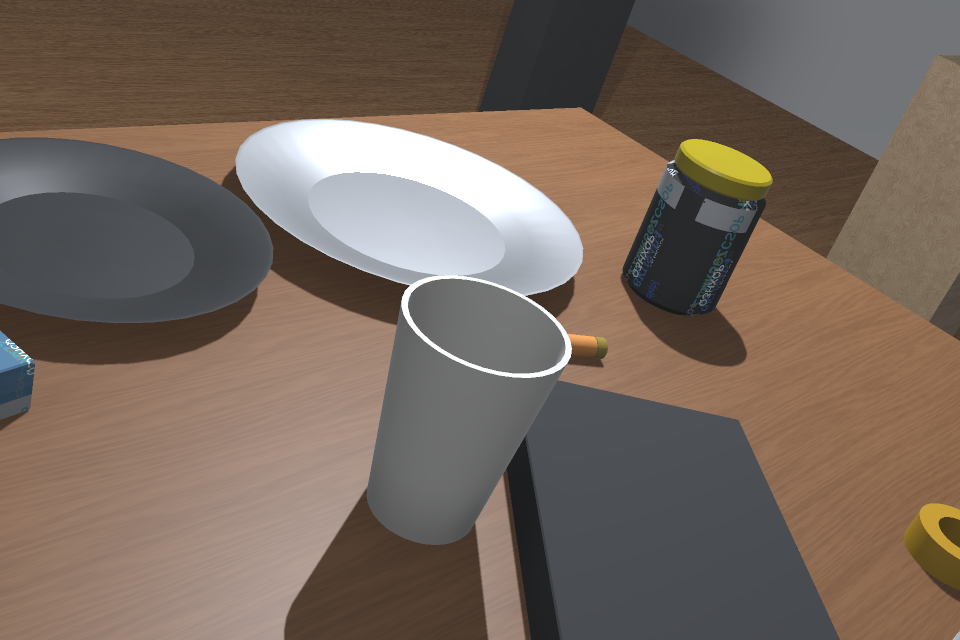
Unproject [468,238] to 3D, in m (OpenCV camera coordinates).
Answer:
(-0.009, -0.062, 0.789)

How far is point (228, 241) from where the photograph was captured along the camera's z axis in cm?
66.1

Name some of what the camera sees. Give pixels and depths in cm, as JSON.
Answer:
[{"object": "jar", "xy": [696, 227], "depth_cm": 75.7}, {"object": "cup", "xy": [458, 402], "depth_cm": 44.6}]

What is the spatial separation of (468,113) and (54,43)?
2.406 m

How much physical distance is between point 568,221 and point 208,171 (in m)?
0.279

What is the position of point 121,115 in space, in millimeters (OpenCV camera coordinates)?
(-952, -543, 2756)

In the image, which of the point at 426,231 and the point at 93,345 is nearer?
the point at 93,345

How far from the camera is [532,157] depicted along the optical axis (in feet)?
3.251

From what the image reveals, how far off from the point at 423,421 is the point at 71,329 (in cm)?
22.1

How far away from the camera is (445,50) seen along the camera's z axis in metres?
4.159

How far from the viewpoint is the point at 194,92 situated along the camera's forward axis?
3.033 meters

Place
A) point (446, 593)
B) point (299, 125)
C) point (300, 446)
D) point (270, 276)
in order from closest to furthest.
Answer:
point (446, 593) → point (300, 446) → point (270, 276) → point (299, 125)

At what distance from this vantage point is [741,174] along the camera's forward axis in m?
0.751

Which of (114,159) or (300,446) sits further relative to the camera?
(114,159)

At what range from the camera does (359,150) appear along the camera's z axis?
848mm

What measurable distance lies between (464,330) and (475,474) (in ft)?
0.247

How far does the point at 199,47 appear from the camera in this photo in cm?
335.2

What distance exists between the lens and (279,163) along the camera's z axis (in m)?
0.777
